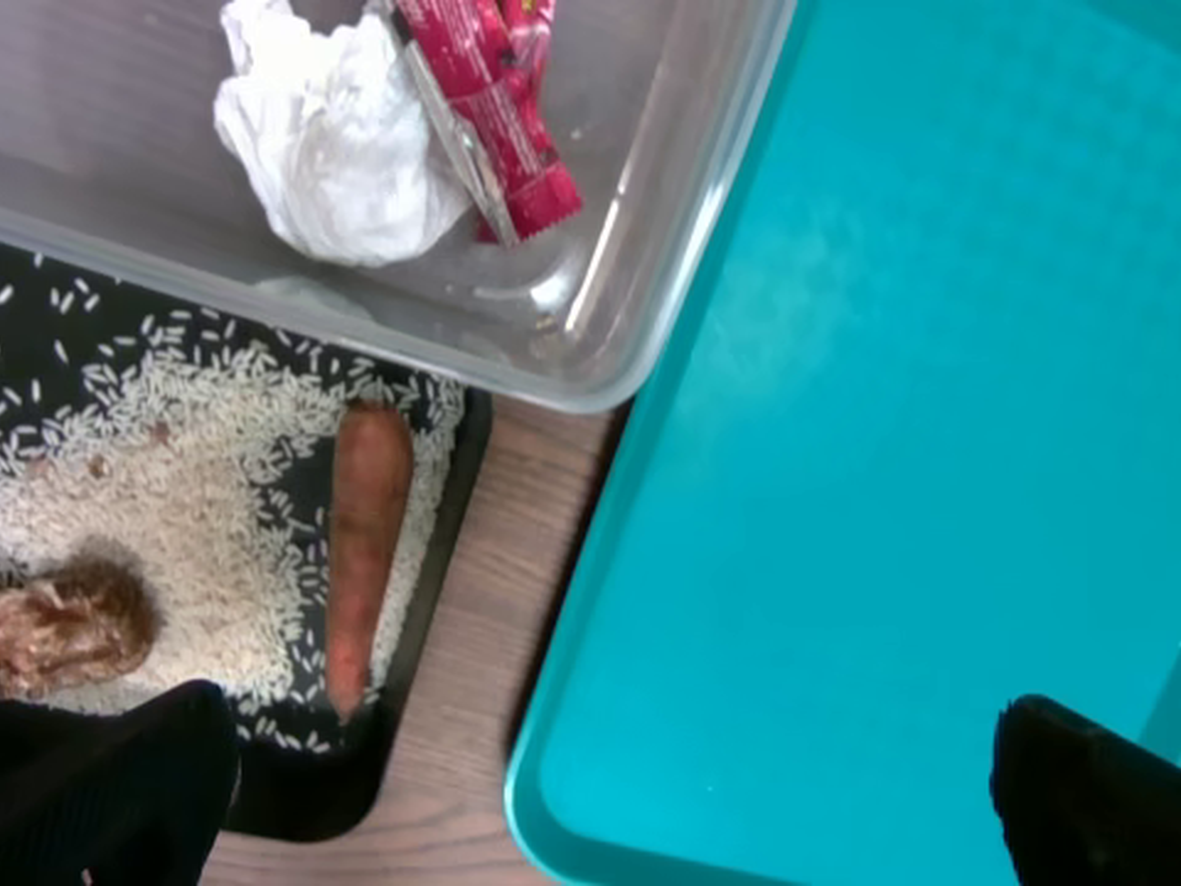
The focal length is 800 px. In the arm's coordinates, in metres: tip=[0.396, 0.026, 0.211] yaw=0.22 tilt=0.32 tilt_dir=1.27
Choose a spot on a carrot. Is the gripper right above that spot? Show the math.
Carrot: pixel (372, 471)
Spot straight below the gripper: (521, 432)
Gap right in the picture ≈ -0.052 m
Gap up in the picture ≈ -0.008 m
Picture right, in the arm's axes = (cos(yaw), sin(yaw)) = (cos(0.22), sin(0.22)) = (0.976, 0.218)
Picture up, in the arm's axes = (-sin(yaw), cos(yaw)) = (-0.218, 0.976)
Move = gap right × picture right + gap up × picture up = -0.052 × (0.976, 0.218) + (-0.008) × (-0.218, 0.976) = (-0.049, -0.019) m
Target = tip + move = (0.396, 0.026) + (-0.049, -0.019) = (0.347, 0.007) m
Length of the move = √((-0.049)² + (-0.019)²) = 0.053 m
Lined up (within 0.02 m)? 0.053 ≥ 0.02, so no
